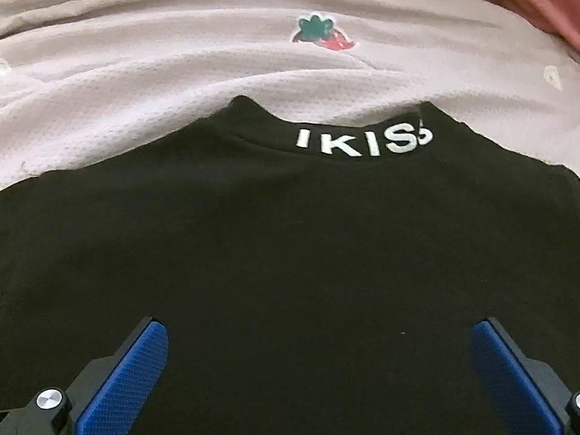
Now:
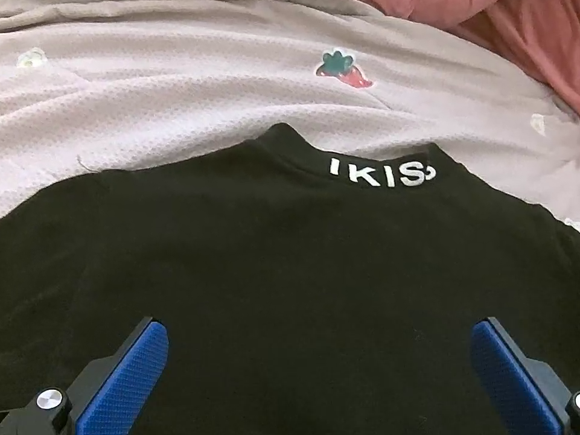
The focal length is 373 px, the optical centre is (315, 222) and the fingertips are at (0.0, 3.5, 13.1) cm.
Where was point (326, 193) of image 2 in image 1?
[294, 169]
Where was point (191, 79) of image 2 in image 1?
[144, 64]
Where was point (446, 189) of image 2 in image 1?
[444, 153]
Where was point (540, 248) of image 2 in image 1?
[564, 215]
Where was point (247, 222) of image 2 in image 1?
[193, 213]
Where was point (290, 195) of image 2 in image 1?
[248, 176]
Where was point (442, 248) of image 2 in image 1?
[441, 223]
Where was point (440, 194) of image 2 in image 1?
[437, 159]
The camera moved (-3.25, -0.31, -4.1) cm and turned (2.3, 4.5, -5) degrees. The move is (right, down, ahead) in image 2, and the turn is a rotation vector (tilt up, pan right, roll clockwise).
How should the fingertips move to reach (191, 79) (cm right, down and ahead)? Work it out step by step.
In image 1: (144, 64)
Lens distortion: too large to triangulate
Estimated depth ≈ 26.4 cm
Right of the camera ≈ -9.6 cm
Down from the camera ≈ -11.1 cm
From the fingertips = (right, down, depth) − fingertips = (-9.6, -11.1, 26.4) − (0.0, 3.5, 13.1) = (-9.6, -14.6, 13.3) cm
Would the fingertips close on that exact spot? no
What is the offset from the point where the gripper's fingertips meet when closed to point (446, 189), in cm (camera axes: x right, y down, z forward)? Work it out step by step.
In image 1: (444, 153)
Lens distortion: small
With the camera's turn undone = (444, 153) rotated by (-2.3, -4.5, 5) degrees = (416, 180)
Parallax in x = 416 − 446 = -30 px
Pixels from centre = 416 − 315 = 101 px
Depth = (focal length × move right − pixels from centre × move ahead) / parallax = (373 × (-3.25) − 101 × (-4.1)) / (-30) = (-1212.25 − (-414.1)) / (-30) = -798.15 / (-30) = 26.6 cm
Right of the camera ≈ 9.8 cm
Down from the camera ≈ -2.4 cm
From the fingertips = (right, down, depth) − fingertips = (9.8, -2.4, 26.6) − (0.0, 3.5, 13.1) = (9.8, -5.9, 13.5) cm
Would the fingertips close on that exact spot? no
